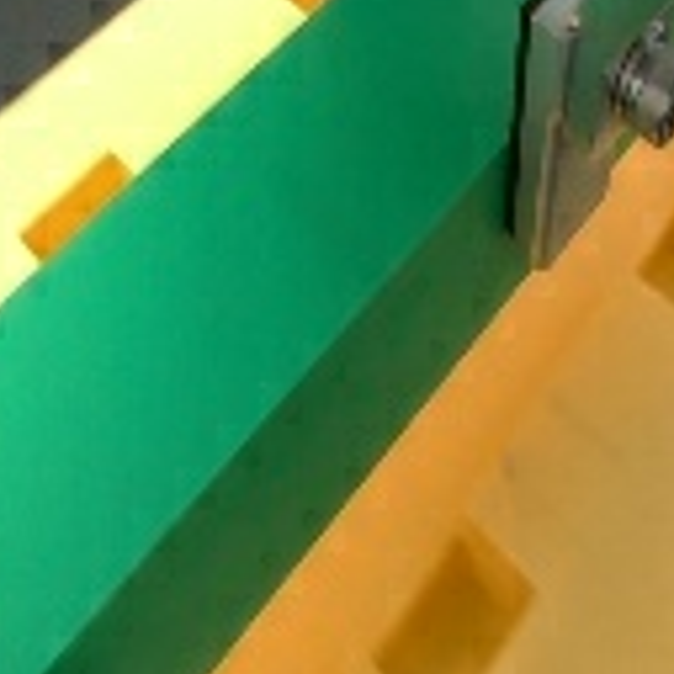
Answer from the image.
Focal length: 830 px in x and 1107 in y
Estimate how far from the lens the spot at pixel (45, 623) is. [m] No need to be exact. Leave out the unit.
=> 0.10
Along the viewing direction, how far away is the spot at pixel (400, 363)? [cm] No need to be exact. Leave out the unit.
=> 12
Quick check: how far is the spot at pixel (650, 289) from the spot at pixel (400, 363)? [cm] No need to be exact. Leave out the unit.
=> 11
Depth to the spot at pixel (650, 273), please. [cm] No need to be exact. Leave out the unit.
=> 23
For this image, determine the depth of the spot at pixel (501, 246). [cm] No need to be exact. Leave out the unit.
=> 13
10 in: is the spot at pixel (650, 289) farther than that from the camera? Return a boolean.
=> false
